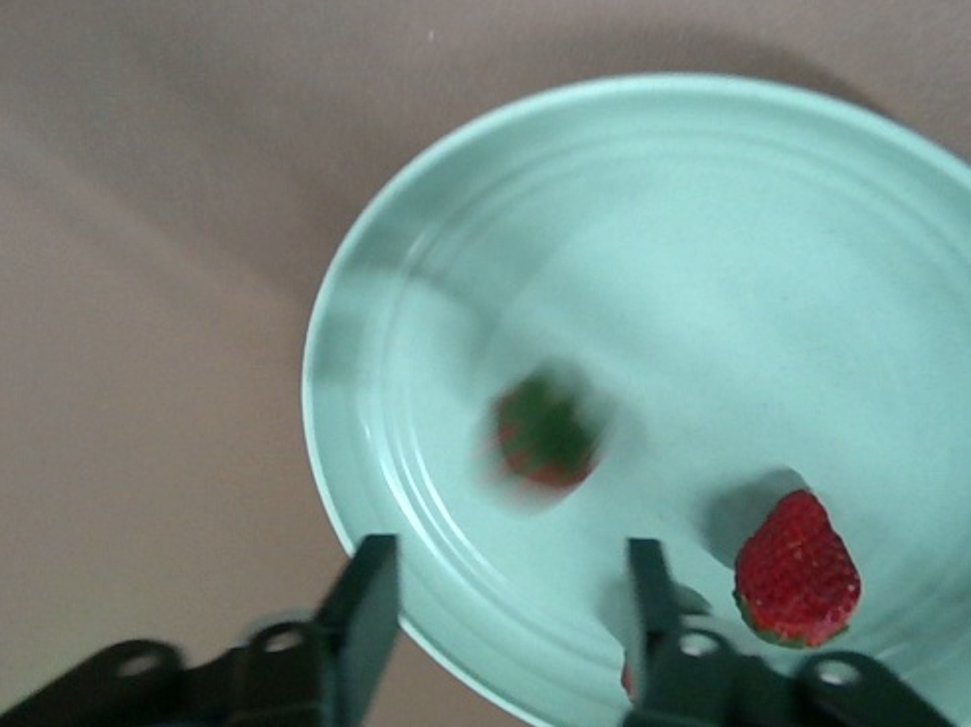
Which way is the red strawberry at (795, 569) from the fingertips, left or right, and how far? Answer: 7.0 cm to the right
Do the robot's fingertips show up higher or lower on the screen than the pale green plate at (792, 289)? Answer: lower
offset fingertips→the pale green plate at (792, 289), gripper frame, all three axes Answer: 6.7 cm to the right / 6.7 cm up / 2.7 cm forward
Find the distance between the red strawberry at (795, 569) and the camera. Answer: 19.2 cm
